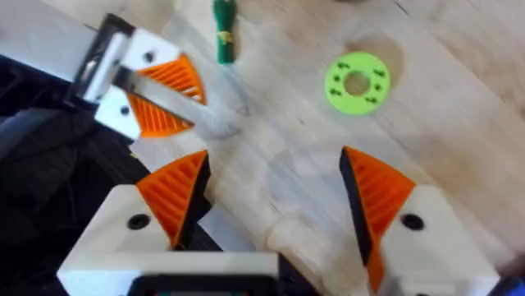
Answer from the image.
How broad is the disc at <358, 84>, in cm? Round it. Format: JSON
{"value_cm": 9}
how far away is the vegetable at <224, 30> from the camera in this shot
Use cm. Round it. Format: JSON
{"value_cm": 45}
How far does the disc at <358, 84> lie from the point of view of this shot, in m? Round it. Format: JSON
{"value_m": 0.44}
